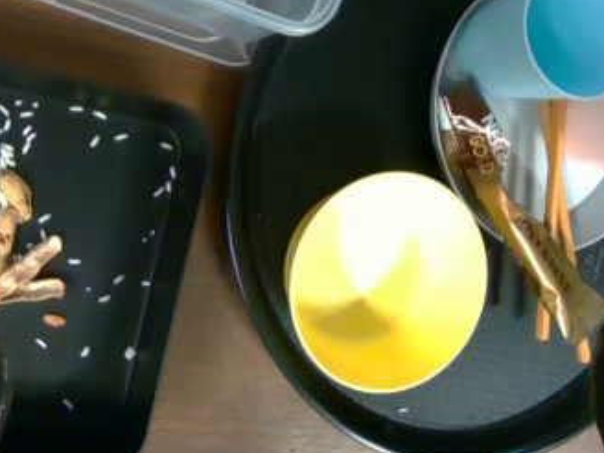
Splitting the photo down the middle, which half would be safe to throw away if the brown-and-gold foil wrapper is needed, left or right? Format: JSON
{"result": "left"}

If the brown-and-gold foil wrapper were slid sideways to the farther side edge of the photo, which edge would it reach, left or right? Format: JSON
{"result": "left"}

